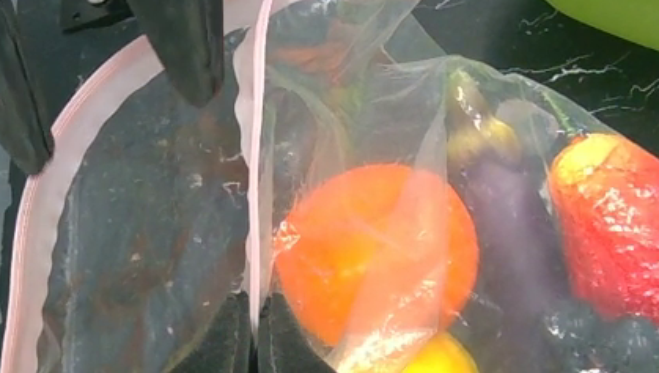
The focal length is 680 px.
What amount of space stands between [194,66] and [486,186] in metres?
0.138

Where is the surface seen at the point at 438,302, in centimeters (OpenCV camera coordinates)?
(3.7, 4.0, 23.7)

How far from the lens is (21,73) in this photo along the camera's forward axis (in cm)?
12.7

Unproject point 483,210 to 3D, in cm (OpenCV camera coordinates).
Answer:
(5.6, 0.9, 25.6)

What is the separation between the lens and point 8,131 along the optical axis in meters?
0.133

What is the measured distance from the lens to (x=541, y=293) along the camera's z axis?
24.0cm

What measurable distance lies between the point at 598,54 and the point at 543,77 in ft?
0.098

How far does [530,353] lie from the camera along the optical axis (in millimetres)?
235

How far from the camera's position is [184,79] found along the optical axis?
0.161 metres

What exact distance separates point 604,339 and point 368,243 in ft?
0.269

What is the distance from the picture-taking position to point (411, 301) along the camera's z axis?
233mm

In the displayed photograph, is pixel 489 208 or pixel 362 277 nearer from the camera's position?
pixel 362 277

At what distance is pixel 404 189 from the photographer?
0.808 ft

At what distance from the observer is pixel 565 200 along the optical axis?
0.245 m

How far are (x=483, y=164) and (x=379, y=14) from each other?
8.5 centimetres

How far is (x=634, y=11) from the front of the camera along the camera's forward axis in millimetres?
329

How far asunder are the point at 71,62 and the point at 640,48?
36.1 cm

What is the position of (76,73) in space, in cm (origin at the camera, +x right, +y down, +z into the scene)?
(-17.9, -8.0, 47.1)
